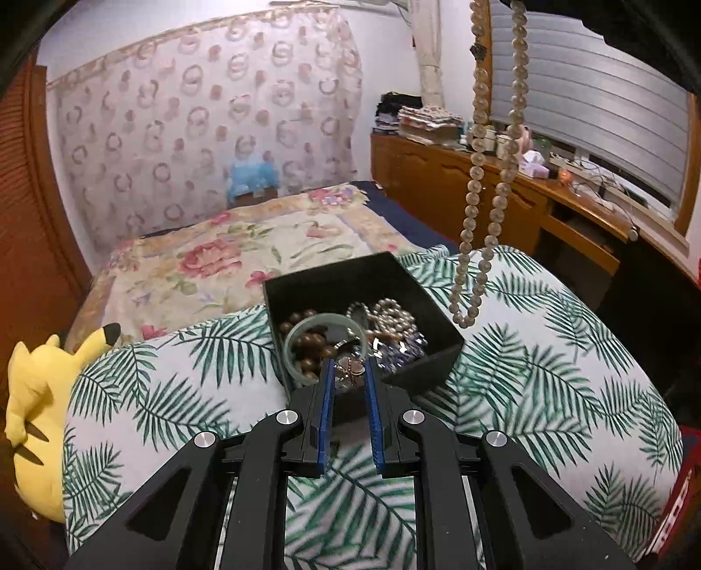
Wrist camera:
Query: Say how far the palm-print pillow @ column 548, row 373 is from point column 189, row 319.
[A] 782 mm [B] 1244 mm [C] 1980 mm
Result: [A] 782 mm
Query: Which is nearer to the camera, would you say: point column 189, row 319 or the palm-print pillow @ column 548, row 373?
[A] the palm-print pillow @ column 548, row 373 [B] point column 189, row 319
Result: [A] the palm-print pillow @ column 548, row 373
Query: Is the camera more than 2900 mm away from point column 465, row 109?
[A] Yes [B] No
Result: [B] No
Query: Which one's nearer, point column 422, row 81 or point column 564, row 274?
[A] point column 564, row 274 [B] point column 422, row 81
Result: [A] point column 564, row 274
Query: What distance separates point column 285, row 415 from point column 334, row 101?
[A] 2130 mm [B] 4504 mm
Result: [A] 2130 mm
Query: What distance is point column 282, row 441 from the camera at?
[A] 35 mm [B] 67 mm
Result: [B] 67 mm
Query: Let me check the distance from point column 422, row 81 to point column 564, row 274.
[A] 3823 mm [B] 5808 mm [C] 1657 mm [D] 2517 mm
Result: [C] 1657 mm
